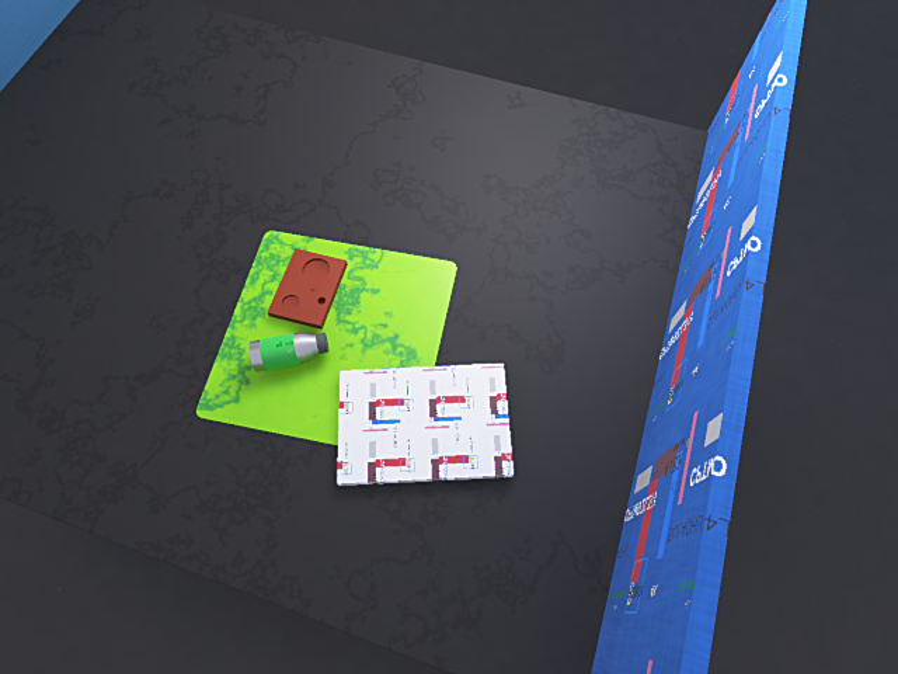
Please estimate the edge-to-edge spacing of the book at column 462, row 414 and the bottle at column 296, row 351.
33 mm
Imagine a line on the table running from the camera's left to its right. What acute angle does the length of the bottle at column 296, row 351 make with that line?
12°
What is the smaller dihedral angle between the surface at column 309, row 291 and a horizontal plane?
0°
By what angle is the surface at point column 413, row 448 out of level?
0°
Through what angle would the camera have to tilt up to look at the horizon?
65°
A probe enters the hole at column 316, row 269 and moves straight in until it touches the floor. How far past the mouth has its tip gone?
6 mm
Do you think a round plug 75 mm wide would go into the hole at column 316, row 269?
no
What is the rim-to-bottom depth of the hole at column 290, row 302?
5 mm
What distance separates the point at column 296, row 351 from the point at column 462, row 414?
252 mm
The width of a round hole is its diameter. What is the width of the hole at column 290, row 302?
27 mm
